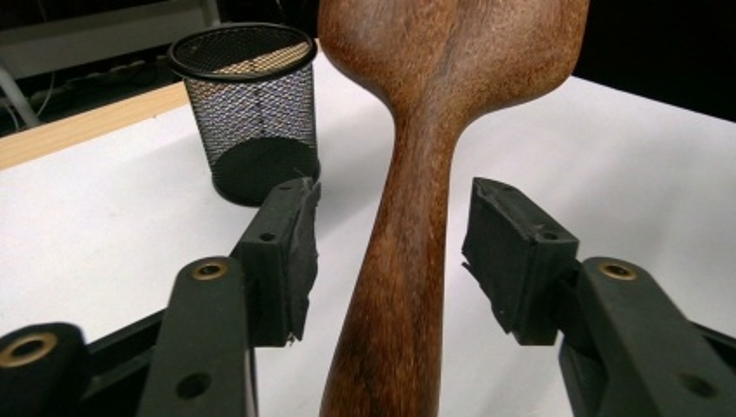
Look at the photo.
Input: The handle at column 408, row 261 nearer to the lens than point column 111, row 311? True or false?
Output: true
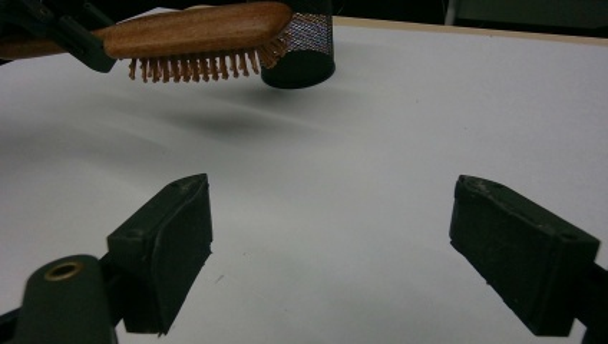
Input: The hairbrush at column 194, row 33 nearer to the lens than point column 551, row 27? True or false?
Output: true
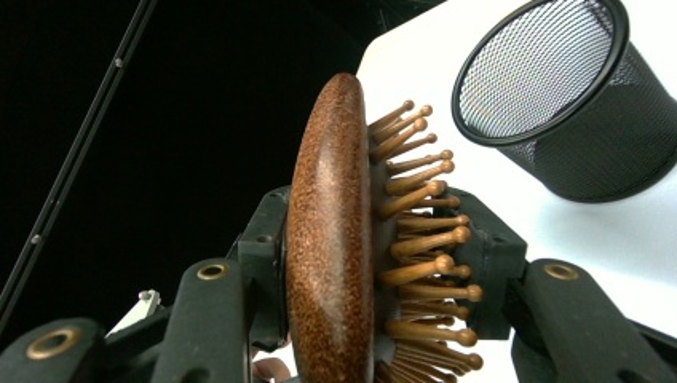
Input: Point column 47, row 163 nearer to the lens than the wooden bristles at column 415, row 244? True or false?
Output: false
